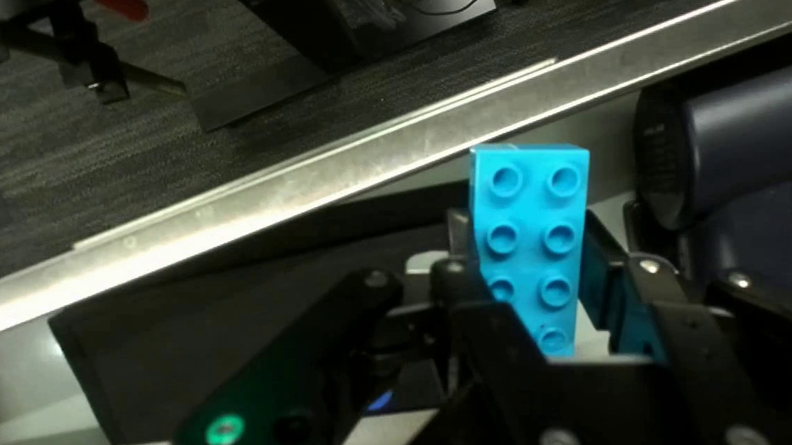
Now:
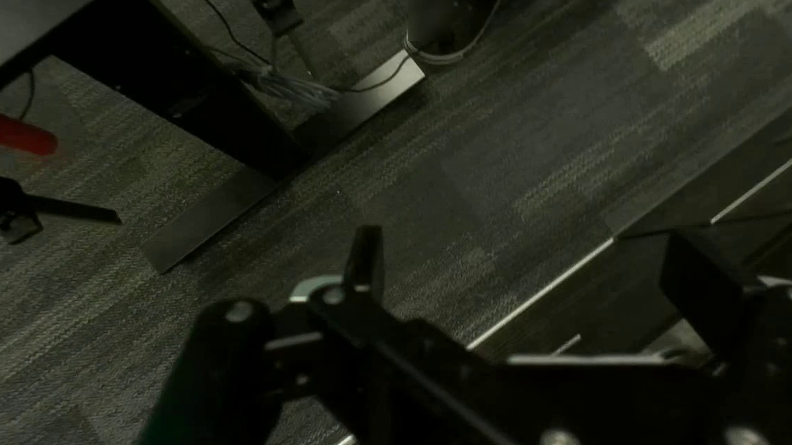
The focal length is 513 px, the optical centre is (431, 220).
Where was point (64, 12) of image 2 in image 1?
out of view
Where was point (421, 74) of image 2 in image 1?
[493, 6]
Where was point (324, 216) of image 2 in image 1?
[363, 118]
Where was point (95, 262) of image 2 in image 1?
[147, 103]
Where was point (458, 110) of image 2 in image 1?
[518, 51]
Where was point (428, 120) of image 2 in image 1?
[486, 52]
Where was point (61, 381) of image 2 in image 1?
[100, 200]
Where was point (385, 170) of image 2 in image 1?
[432, 90]
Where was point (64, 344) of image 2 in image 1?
[107, 170]
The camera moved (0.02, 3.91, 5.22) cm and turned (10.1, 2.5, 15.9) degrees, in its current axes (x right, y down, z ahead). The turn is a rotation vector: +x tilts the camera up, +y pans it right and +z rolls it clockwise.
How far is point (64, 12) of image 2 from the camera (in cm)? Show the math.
Same point in image 1: out of view, so can't triangulate
Depth ≈ 27.7 cm
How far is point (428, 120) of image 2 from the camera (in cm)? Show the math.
Same point in image 1: (486, 52)
Lens distortion: small
Corrected for the turn = (486, 52) rotated by (-10.1, -2.5, -15.9) degrees = (428, 142)
Disparity in y = 142 − 120 = 22 px
Pixels from centre = 142 − 220 = -78 px
Depth = (focal length × move down − pixels from centre × move ahead) / disparity = (513 × 3.91 − (-78) × 5.22) / 22 = (2005.83 − (-407.16)) / 22 = 2412.99 / 22 = 109.7 cm
